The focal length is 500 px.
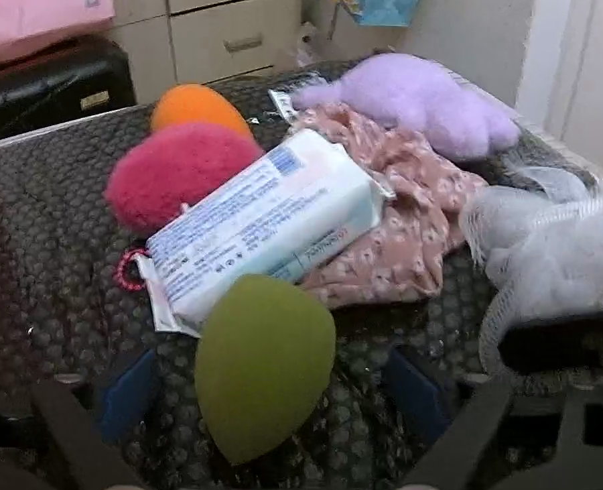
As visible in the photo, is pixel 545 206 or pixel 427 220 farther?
pixel 427 220

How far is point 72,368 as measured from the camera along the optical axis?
161 mm

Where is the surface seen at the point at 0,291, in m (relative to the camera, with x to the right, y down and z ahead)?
(-0.128, 0.021, 0.186)

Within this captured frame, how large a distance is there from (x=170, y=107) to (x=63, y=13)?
655 millimetres

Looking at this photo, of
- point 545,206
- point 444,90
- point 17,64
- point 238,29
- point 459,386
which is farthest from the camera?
point 238,29

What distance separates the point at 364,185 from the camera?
167 mm

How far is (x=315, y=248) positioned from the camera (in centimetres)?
16.8

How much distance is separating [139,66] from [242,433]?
1034mm

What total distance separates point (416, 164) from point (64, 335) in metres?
0.155

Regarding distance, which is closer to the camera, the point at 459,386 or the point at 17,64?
the point at 459,386

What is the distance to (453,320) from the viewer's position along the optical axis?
0.179m

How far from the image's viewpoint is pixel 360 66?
269mm

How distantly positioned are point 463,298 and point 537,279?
4.7cm

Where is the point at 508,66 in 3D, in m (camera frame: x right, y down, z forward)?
(0.321, -0.272, 0.691)

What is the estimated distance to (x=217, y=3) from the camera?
1.015 m

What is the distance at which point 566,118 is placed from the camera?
77.5 centimetres

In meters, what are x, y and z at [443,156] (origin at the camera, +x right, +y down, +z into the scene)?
(0.070, -0.043, 0.237)

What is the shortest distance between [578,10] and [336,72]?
56.2 centimetres

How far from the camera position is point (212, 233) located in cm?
17.2

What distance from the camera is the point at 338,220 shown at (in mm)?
167

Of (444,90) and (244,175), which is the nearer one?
(244,175)

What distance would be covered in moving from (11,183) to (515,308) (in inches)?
10.01

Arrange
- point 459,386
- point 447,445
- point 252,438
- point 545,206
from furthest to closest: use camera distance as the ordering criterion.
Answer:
point 545,206, point 252,438, point 459,386, point 447,445
